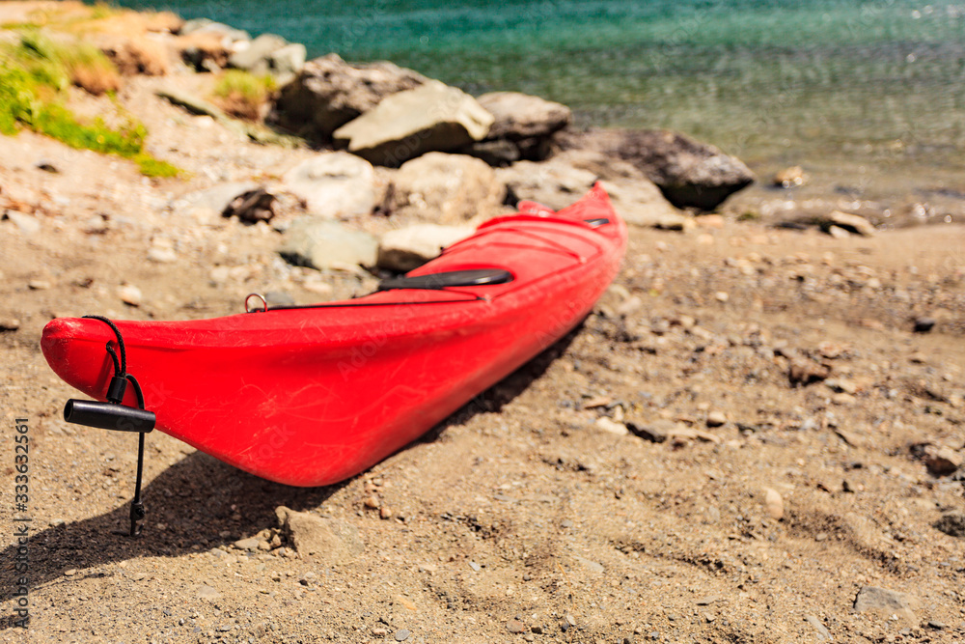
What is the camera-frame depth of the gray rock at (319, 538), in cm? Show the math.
Edges: (278, 525), (364, 546)
Actual size parallel to the image plane ≈ 34.8 cm
Apparent size = √((364 - 278)² + (546 - 525)²) = 89 px
Focal length ≈ 600 px
Depth = focal length × actual size / apparent size = 600 × 34.8 / 89 = 234.6 cm
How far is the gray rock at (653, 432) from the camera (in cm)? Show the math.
Edges: (626, 426), (676, 426)
Actual size parallel to the image plane ≈ 26.9 cm
Apparent size = 676 - 626 = 50 px
Depth = focal length × actual size / apparent size = 600 × 26.9 / 50 = 322.8 cm
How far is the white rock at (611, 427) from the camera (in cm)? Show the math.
Edges: (596, 420), (628, 432)
Actual size parallel to the image plane ≈ 19.2 cm
Apparent size = √((628 - 596)² + (432 - 420)²) = 34 px
Depth = focal length × actual size / apparent size = 600 × 19.2 / 34 = 338.8 cm
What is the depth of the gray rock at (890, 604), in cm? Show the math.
Edges: (855, 602), (917, 619)
Actual size parallel to the image plane ≈ 24.3 cm
Apparent size = √((917 - 855)² + (619 - 602)²) = 64 px
Depth = focal length × actual size / apparent size = 600 × 24.3 / 64 = 227.8 cm
